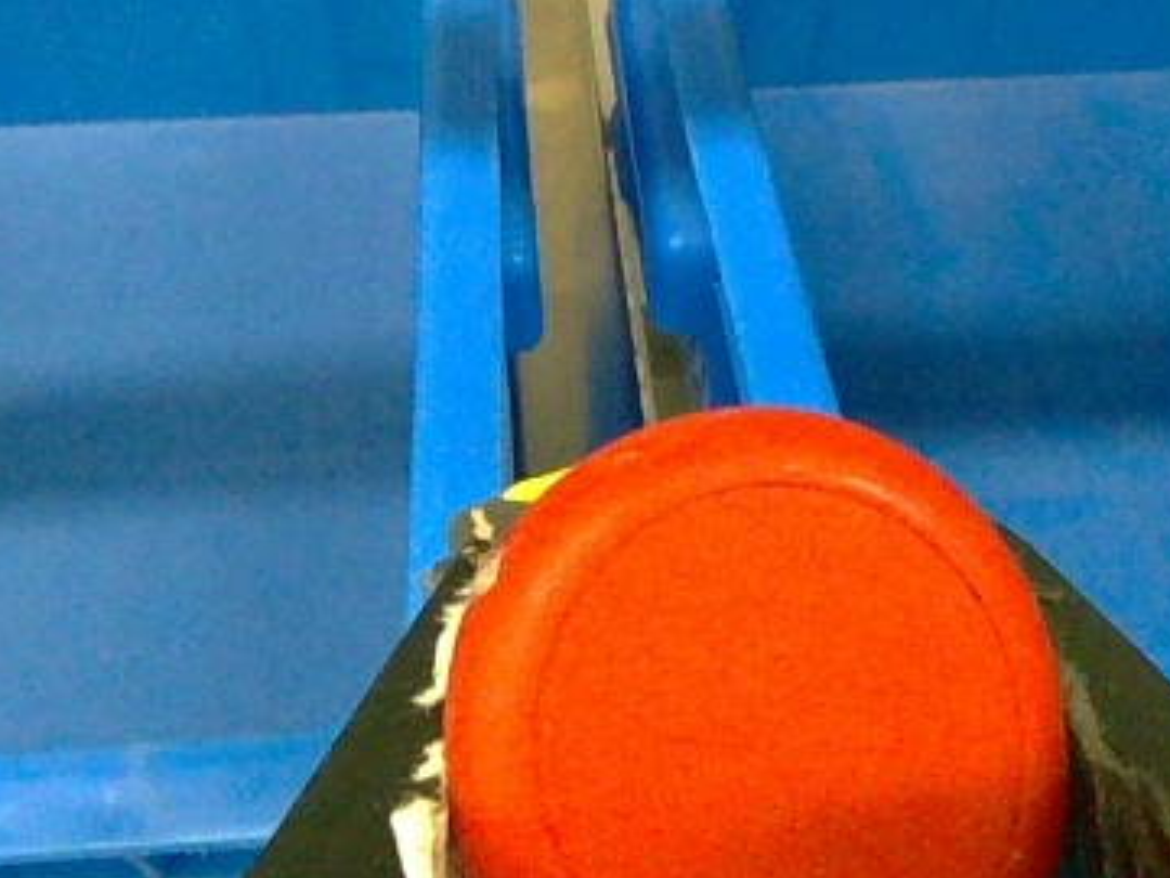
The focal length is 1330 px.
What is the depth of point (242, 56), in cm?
45.6
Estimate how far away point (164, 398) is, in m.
0.41
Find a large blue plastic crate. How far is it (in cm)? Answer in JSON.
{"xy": [47, 297], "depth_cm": 43.0}
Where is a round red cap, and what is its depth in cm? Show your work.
Pixel: (762, 752)
Edge pixels: (446, 723), (1061, 723)
Size in the image = 1061 - 446 = 615 px
Actual size ≈ 3.4 cm
Depth = focal length · actual size / size in the image = 1330 · 3.4 / 615 = 7.4 cm
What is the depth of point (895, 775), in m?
0.07
